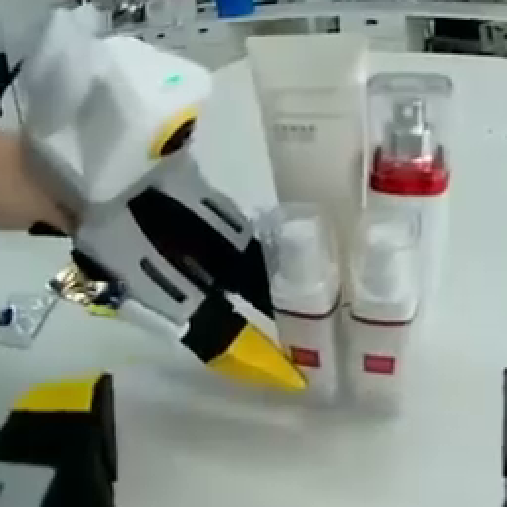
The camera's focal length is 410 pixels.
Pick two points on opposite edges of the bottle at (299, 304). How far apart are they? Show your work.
Physical size ≈ 2.8 cm
Edges: (275, 309), (339, 298)
Size in the image = √((339 - 275)² + (309 - 298)²) = 65 px
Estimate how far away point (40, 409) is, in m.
0.073
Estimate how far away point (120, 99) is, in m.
0.135
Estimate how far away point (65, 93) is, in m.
0.126
